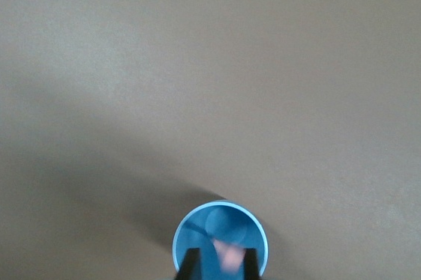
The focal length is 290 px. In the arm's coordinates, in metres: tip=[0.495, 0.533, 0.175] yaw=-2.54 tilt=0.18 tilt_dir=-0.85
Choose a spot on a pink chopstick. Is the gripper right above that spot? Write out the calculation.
Pink chopstick: at (230, 255)
Where the gripper would land: (234, 218)
Error right in the picture ≈ -0.004 m
Error up in the picture ≈ -0.039 m
Picture right, in the arm's axes = (cos(yaw), sin(yaw)) = (cos(-2.54), sin(-2.54)) = (-0.824, -0.566)
Picture up, in the arm's axes = (-sin(yaw), cos(yaw)) = (0.566, -0.824)
Move = error right × picture right + error up × picture up = -0.004 × (-0.824, -0.566) + (-0.039) × (0.566, -0.824) = (-0.019, 0.034) m
New position = tip + move = (0.495, 0.533) + (-0.019, 0.034) = (0.476, 0.567) m
Length of the move = √((-0.019)² + 0.034²) = 0.039 m
Lined up (within 0.02 m)? 0.039 ≥ 0.02, so no
